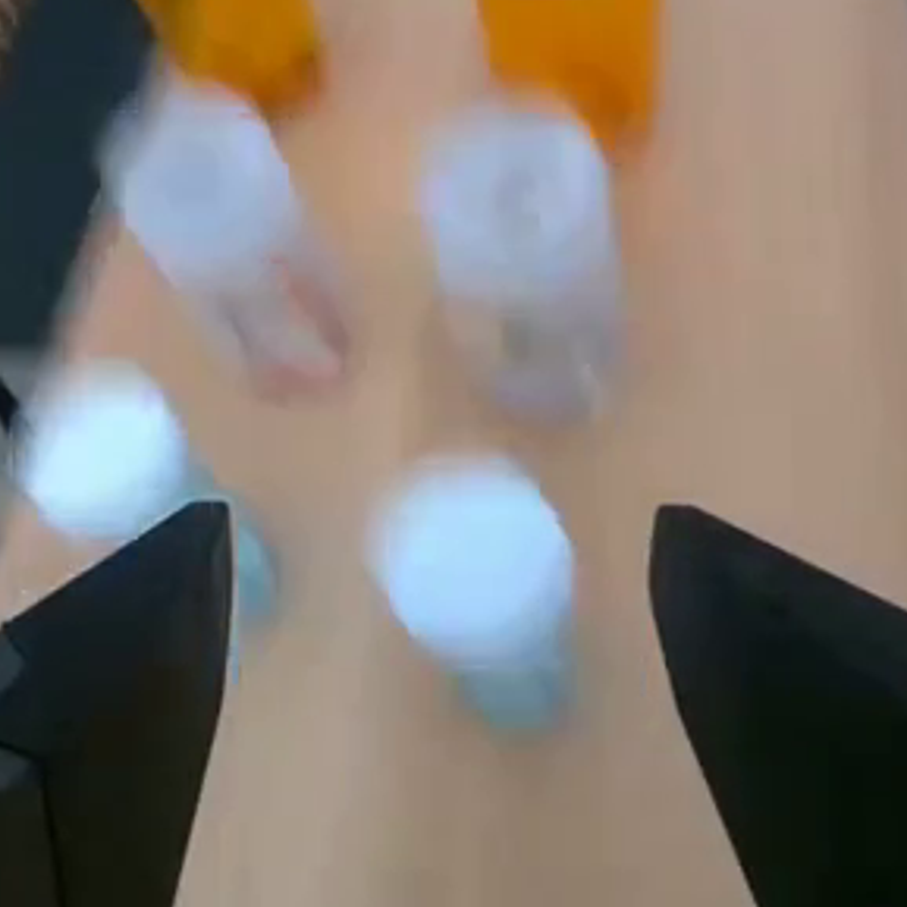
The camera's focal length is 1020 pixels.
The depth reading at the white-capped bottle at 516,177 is 16.7 centimeters.
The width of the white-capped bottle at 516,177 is 2.9 centimeters.
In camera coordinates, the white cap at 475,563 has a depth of 13.6 centimeters.
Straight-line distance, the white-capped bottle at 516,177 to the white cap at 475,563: 6.6 centimeters.
